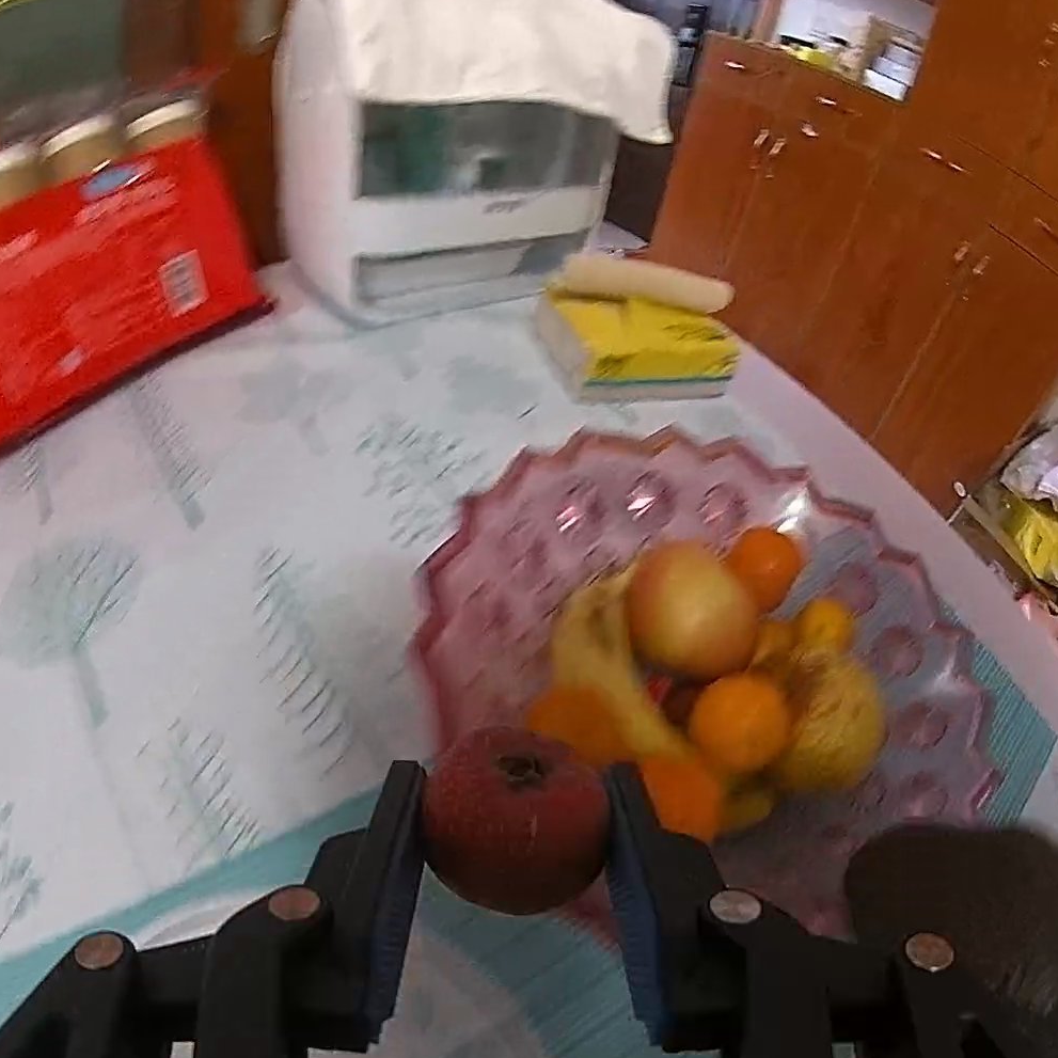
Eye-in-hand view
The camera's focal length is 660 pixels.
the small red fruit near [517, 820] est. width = 31 mm
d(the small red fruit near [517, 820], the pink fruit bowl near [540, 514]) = 225 mm
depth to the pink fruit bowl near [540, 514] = 309 mm
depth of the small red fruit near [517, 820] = 100 mm
